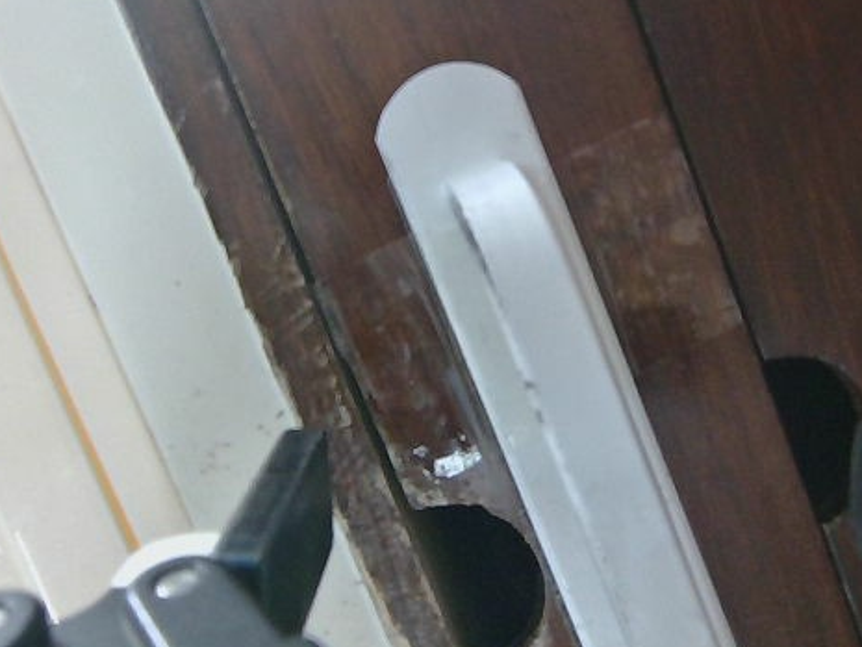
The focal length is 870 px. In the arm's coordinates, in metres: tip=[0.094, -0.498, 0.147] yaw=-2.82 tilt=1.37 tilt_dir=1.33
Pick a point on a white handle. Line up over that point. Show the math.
White handle: pixel (549, 384)
Going straight down, the gripper lands at: (630, 405)
Error right in the image ≈ -0.006 m
Error up in the image ≈ 0.020 m
Image right, in the arm's axes = (cos(yaw), sin(yaw)) = (cos(-2.82), sin(-2.82)) = (-0.949, -0.316)
Image up, in the arm's axes = (-sin(yaw), cos(yaw)) = (0.316, -0.949)
Move = error right × image right + error up × image up = -0.006 × (-0.949, -0.316) + 0.020 × (0.316, -0.949) = (0.012, -0.017) m
Target = tip + move = (0.094, -0.498) + (0.012, -0.017) = (0.106, -0.515) m
Length of the move = √(0.012² + (-0.017)²) = 0.021 m
Lined up already (within 0.02 m)? 0.021 ≥ 0.02, so no
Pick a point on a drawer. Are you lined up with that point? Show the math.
Drawer: pixel (753, 49)
Going straight down, the gripper lands at: (630, 405)
Error right in the image ≈ -0.057 m (measured in the arm's xy plane; from this camera angle, the point appears right of the landing spot)
Error up in the image ≈ 0.006 m
Image right, in the arm's axes = (cos(yaw), sin(yaw)) = (cos(-2.82), sin(-2.82)) = (-0.949, -0.316)
Image up, in the arm's axes = (-sin(yaw), cos(yaw)) = (0.316, -0.949)
Move = error right × image right + error up × image up = -0.057 × (-0.949, -0.316) + 0.006 × (0.316, -0.949) = (0.056, 0.012) m
Target = tip + move = (0.094, -0.498) + (0.056, 0.012) = (0.150, -0.486) m
Length of the move = √(0.056² + 0.012²) = 0.057 m
Lined up (within 0.02 m)? 0.057 ≥ 0.02, so no
